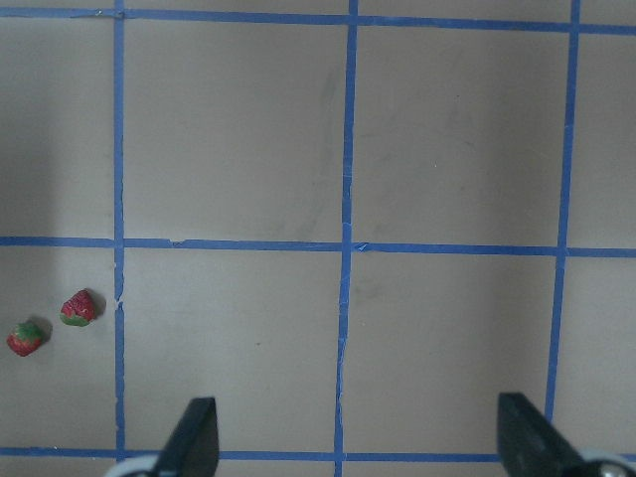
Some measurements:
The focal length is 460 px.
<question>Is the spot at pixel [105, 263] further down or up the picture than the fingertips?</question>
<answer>Up</answer>
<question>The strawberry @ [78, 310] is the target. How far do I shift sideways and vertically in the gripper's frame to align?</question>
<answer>Left by 26.3 centimetres / down by 4.7 centimetres</answer>
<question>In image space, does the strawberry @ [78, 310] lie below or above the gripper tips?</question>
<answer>Above</answer>
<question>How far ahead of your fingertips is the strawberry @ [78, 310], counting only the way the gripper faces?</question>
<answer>30.6 centimetres</answer>
